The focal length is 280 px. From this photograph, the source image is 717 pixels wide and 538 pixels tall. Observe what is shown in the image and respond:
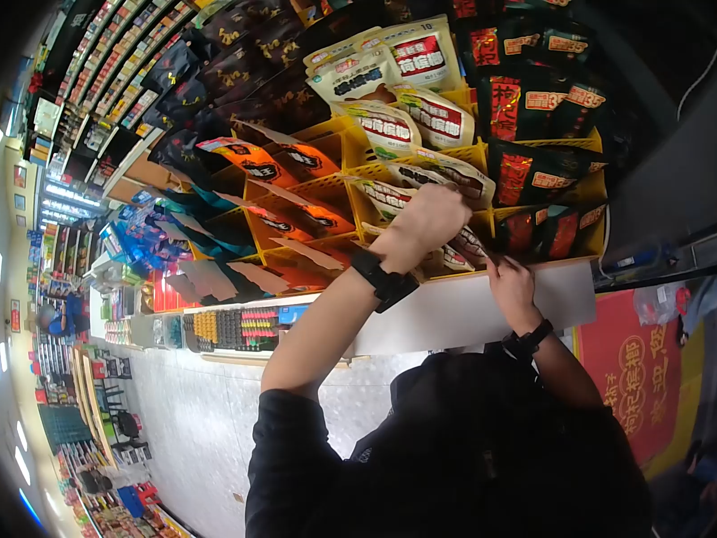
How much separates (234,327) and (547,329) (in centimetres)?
72.9

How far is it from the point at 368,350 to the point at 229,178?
1.797ft

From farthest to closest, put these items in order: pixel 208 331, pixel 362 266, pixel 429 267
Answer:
pixel 208 331 > pixel 429 267 > pixel 362 266

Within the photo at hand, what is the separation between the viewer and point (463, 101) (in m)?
0.422

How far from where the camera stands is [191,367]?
218.2 cm

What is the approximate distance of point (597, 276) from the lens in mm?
976

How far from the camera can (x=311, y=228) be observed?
2.057ft

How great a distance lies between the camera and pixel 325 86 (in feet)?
1.320

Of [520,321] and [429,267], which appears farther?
[429,267]

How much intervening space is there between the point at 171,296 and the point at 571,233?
1197 mm

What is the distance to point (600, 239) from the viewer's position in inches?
15.94

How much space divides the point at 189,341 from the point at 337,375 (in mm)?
956

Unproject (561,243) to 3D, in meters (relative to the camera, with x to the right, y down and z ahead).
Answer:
(0.387, -0.051, 0.422)

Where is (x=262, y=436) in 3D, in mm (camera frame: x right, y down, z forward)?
(-107, 179, 245)

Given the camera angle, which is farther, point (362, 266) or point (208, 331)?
point (208, 331)

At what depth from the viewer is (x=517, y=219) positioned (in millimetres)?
410

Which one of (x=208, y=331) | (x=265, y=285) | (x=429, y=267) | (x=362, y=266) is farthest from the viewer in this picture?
(x=208, y=331)

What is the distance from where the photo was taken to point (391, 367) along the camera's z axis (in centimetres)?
145.8

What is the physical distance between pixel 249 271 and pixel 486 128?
0.510 meters

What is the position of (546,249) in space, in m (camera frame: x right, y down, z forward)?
(0.374, -0.040, 0.456)

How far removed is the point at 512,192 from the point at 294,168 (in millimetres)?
473

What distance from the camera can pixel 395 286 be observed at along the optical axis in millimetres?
329

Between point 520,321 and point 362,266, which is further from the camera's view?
point 520,321
